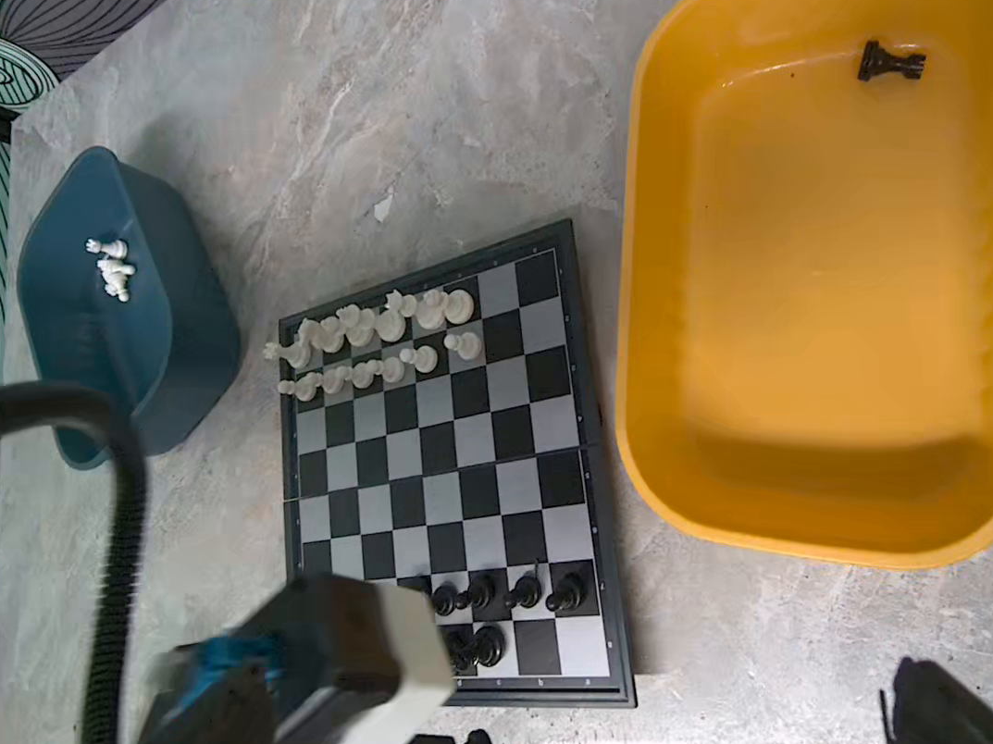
Question: Where along the depth axis is the board at pixel <445, 474>, counting from the camera? Answer in inches. Round it. Reply in plain English.
Answer: Somewhere near 15 inches.

Question: How far sideways must you move the gripper to be aligned with the board at pixel <445, 474>? Answer in inches. Round it. Reply in plain English.
Answer: Roughly 3 inches left for the board at pixel <445, 474>.

Question: Tell me how much farther the gripper must advance to line up with the yellow tray at pixel <827, 381>. Answer in inches. Round it. Reply in plain English.
Answer: Still 8 inches.

